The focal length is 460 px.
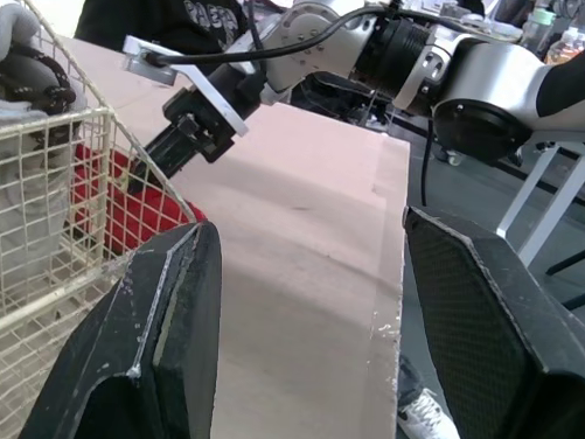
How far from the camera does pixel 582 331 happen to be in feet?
0.21

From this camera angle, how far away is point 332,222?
0.46 metres

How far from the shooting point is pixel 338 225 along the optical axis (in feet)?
1.51

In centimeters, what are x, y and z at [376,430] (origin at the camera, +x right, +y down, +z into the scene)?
(4.9, 12.3, 27.9)

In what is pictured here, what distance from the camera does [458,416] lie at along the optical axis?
0.251 feet

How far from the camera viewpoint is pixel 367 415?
11.28 inches

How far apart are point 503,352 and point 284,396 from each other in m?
0.24

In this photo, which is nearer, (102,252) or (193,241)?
(193,241)

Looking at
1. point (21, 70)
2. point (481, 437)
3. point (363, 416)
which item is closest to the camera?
point (481, 437)

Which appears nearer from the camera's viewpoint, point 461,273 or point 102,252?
point 461,273

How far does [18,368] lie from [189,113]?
0.671 ft

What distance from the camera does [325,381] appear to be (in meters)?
0.30

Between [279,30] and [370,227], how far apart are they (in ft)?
0.72

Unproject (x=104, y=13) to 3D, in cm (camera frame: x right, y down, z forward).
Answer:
(-36.6, -40.2, 86.4)

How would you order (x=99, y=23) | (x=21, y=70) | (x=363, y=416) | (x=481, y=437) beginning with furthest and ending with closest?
(x=99, y=23)
(x=363, y=416)
(x=21, y=70)
(x=481, y=437)

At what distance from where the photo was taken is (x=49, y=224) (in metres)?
0.25

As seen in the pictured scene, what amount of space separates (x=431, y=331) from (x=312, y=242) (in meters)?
0.34

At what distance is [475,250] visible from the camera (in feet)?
0.24

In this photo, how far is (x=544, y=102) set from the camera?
1.001 ft

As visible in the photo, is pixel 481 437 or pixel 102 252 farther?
pixel 102 252

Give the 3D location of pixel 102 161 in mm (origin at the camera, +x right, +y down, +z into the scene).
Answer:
(-112, -34, 265)

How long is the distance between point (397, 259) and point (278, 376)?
0.610 feet

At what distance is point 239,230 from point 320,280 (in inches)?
3.28
